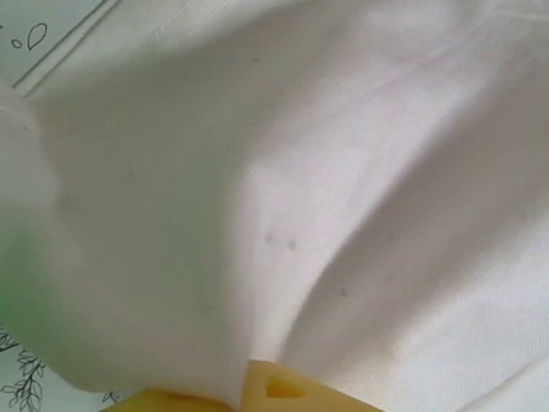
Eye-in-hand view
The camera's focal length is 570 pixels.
From where the picture was taken, pixel (x=9, y=16) is about 16 cm away.
Of pixel (x=316, y=9) and pixel (x=199, y=377), the one in front from the camera's view is pixel (x=199, y=377).
The scene depth at pixel (x=162, y=186) is 16 cm.
